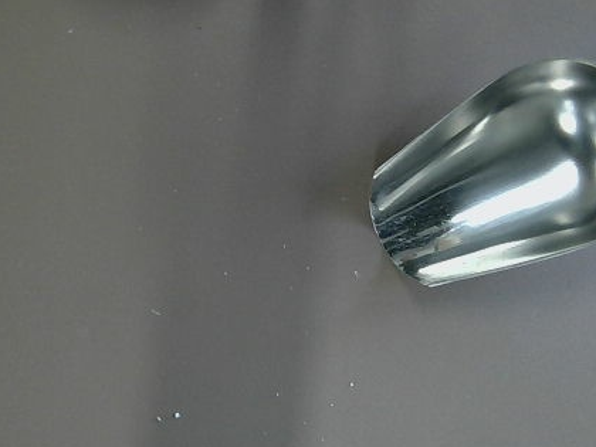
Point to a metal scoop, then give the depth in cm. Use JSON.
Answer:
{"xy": [518, 173], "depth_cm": 33.6}

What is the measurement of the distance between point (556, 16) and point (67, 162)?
11.58 inches

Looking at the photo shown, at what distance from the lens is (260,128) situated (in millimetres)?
382

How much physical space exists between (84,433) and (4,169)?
0.534 feet

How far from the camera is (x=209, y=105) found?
15.20 inches

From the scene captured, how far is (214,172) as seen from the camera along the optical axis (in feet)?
1.259

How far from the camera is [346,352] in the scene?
0.369 metres

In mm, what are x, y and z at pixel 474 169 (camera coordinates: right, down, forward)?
(93, -28, 341)

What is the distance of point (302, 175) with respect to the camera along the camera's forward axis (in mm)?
377

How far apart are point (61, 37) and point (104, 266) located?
0.455 ft

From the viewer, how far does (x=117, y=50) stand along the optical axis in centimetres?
39.5

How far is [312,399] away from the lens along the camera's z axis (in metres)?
0.370

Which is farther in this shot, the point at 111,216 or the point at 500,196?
the point at 111,216

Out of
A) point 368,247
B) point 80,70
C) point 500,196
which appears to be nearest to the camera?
point 500,196

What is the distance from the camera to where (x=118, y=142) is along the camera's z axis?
39.2 cm

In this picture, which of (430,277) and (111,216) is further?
(111,216)

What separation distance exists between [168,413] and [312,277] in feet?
0.376

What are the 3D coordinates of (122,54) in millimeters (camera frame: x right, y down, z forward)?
(-103, -100, 394)
